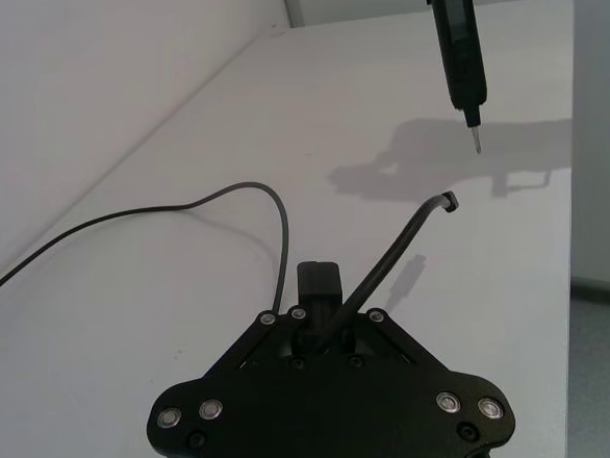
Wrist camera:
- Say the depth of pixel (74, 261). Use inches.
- 15.4 in.
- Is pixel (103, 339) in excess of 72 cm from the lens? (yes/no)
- No.
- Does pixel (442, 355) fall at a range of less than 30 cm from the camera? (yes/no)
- Yes.
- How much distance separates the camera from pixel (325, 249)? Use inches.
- 13.1 in.
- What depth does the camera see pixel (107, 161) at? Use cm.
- 51.1 cm.
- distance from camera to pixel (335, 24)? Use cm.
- 73.3 cm.
